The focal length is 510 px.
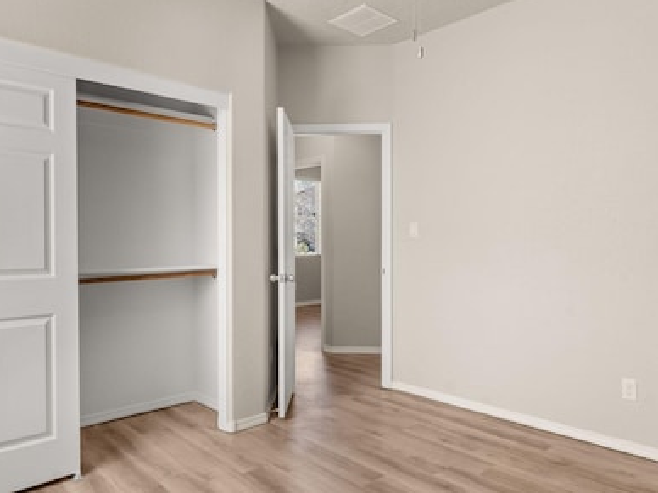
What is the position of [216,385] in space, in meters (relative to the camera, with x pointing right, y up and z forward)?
(-0.79, -0.96, 3.54)

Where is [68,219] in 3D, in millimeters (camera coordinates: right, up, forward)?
(-1278, 134, 2429)

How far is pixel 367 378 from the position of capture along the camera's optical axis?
14.4 ft

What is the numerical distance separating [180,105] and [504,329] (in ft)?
8.64

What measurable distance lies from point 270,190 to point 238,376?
4.16 feet

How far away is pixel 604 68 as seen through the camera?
2996 mm

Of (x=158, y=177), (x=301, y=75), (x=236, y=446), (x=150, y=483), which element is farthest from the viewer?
(x=301, y=75)

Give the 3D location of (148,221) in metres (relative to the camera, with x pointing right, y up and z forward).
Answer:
(-1.25, 0.18, 3.43)

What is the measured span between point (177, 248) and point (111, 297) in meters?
0.56

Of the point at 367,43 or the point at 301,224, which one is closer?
the point at 367,43

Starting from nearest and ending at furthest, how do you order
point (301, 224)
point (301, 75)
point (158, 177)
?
1. point (158, 177)
2. point (301, 75)
3. point (301, 224)

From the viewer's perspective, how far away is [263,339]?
3.33 m

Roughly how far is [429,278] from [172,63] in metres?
2.35

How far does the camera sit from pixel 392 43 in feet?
13.2

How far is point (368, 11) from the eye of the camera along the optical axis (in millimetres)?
3409

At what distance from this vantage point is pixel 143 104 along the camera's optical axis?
315cm

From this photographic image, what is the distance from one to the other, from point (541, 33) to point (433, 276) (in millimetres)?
1795

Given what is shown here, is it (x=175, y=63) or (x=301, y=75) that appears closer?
(x=175, y=63)

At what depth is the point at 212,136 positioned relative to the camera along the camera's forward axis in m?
3.54

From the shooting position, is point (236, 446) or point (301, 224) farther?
point (301, 224)

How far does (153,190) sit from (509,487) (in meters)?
2.75

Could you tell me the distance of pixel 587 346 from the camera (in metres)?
3.11

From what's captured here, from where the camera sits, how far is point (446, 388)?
150 inches
